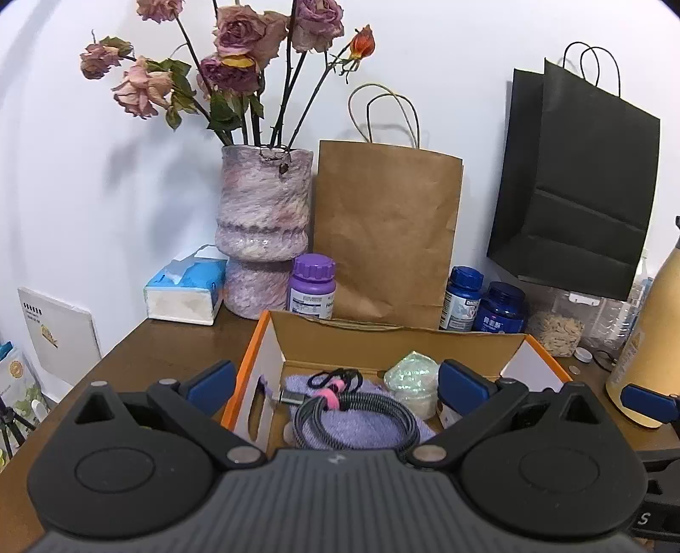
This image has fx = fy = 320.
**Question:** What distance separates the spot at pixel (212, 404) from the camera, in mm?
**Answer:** Roughly 109 mm

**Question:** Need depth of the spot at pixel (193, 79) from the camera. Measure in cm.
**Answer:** Roughly 37.2 cm

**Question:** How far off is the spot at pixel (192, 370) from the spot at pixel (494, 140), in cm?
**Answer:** Roughly 53.8 cm

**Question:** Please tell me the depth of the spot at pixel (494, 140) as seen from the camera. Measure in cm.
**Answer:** Roughly 42.7 cm

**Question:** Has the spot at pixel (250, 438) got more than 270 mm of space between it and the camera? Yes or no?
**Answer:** No

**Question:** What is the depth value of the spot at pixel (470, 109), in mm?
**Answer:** Roughly 413 mm

